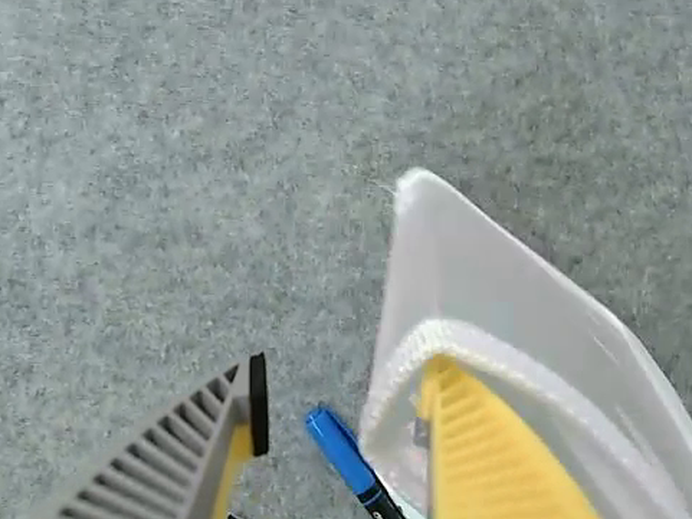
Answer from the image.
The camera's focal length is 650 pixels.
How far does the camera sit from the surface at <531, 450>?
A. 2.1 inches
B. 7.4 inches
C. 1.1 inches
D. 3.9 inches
D. 3.9 inches
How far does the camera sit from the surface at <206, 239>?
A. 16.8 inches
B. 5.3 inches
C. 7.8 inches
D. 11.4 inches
D. 11.4 inches
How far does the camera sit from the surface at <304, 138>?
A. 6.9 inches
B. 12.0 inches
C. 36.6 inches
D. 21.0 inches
B. 12.0 inches
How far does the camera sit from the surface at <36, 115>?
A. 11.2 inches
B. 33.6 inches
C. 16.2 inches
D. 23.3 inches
A. 11.2 inches
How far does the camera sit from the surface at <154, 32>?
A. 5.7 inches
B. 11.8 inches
B. 11.8 inches
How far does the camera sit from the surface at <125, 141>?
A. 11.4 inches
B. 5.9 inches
A. 11.4 inches
